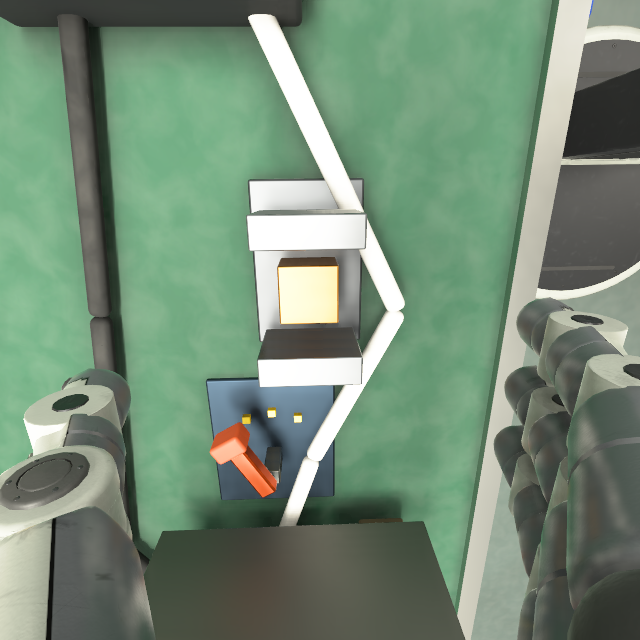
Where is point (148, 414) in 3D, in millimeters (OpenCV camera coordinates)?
(-221, 122, 469)

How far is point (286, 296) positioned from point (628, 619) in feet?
1.093

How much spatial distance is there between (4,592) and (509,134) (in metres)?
0.465

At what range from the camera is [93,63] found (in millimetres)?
343

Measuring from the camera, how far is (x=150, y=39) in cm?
33.8

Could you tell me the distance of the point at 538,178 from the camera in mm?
378

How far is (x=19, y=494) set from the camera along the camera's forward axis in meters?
0.082

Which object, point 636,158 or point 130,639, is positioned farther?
point 636,158

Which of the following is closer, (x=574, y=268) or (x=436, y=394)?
(x=436, y=394)

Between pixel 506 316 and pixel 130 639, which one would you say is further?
pixel 506 316

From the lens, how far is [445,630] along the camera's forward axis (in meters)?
0.348

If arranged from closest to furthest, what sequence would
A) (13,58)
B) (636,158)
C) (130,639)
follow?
(130,639) → (13,58) → (636,158)

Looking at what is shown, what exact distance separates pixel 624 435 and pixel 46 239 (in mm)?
492

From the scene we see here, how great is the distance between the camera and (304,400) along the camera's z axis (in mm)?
461

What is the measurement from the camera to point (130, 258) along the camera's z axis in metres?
0.403

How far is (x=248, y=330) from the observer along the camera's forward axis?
0.436 meters

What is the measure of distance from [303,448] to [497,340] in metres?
0.284

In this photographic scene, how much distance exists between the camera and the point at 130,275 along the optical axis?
410 millimetres

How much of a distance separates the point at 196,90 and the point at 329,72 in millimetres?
130

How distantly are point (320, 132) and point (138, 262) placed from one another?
0.240 metres

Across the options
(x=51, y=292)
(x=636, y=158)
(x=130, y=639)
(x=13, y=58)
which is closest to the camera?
(x=130, y=639)

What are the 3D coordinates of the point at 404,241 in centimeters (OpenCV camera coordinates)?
(9.4, -8.8, 40.7)

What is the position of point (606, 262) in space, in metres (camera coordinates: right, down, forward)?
(0.720, -0.145, 0.916)
